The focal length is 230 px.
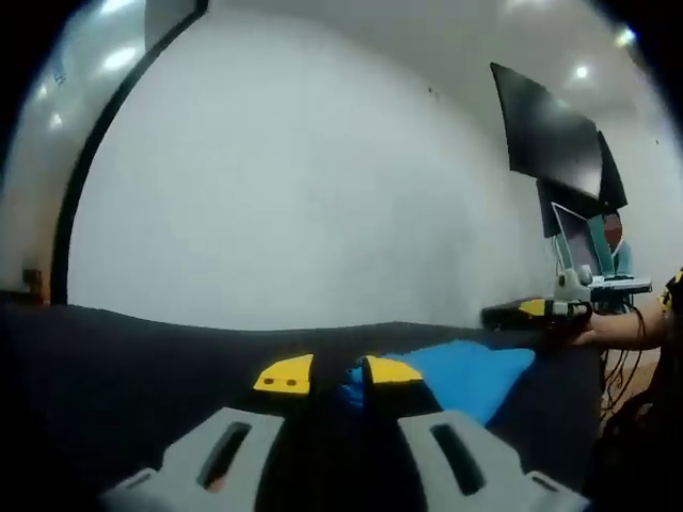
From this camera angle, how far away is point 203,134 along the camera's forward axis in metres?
0.550

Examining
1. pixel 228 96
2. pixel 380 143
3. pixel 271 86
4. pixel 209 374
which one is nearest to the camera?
pixel 209 374

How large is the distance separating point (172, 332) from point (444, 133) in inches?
64.79

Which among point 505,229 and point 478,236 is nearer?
point 478,236

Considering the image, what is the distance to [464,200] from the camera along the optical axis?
1191 mm

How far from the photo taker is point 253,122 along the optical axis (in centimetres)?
64.1

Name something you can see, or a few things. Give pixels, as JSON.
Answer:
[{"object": "dark table", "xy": [129, 363]}]

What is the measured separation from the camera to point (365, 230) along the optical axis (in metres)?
0.808

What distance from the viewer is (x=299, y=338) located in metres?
0.512

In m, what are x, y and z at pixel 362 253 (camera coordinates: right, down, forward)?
(0.059, -0.009, 0.791)

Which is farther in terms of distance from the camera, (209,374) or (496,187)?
(496,187)

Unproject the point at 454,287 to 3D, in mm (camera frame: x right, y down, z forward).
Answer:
(547, 159, 1038)

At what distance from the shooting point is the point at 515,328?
3.177ft

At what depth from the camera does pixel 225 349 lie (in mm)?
344

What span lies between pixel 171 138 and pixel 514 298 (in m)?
2.370

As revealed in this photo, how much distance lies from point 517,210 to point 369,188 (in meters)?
1.877

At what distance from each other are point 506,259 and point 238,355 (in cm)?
182.5

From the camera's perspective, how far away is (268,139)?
0.665m
